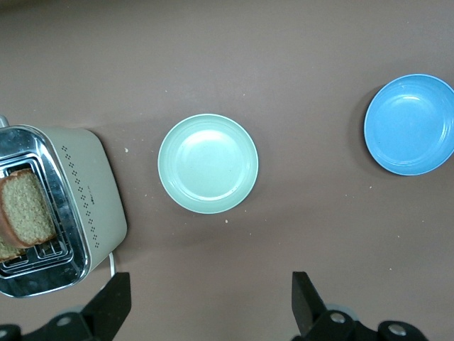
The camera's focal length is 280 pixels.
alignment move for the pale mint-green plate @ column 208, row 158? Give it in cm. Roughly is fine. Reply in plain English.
Pointing the fingers straight at the pale mint-green plate @ column 208, row 158 calls for a shift of 3 centimeters to the left and 6 centimeters up.

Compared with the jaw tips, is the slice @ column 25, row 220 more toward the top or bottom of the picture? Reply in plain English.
The slice @ column 25, row 220 is closer to the top edge than the jaw tips.

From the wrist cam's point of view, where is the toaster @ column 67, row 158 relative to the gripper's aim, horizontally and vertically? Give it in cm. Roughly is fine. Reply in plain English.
To center the toaster @ column 67, row 158 on the tool axis, the gripper moves 24 centimeters to the left and 6 centimeters up.

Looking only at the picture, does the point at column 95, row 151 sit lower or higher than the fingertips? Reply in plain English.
In the picture, the point at column 95, row 151 appears higher than the fingertips.

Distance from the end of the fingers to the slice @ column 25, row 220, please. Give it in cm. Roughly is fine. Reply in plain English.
The Euclidean distance from the gripper fingertips to the slice @ column 25, row 220 is 34 centimeters.

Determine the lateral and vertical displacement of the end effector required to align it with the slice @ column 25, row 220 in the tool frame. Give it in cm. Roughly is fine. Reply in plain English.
To center the slice @ column 25, row 220 on the tool axis, the gripper moves 27 centimeters to the left and 2 centimeters down.

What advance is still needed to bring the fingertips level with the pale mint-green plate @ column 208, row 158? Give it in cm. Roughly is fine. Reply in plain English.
The fingertips would come level with the pale mint-green plate @ column 208, row 158 after a forward move of 40 centimeters.

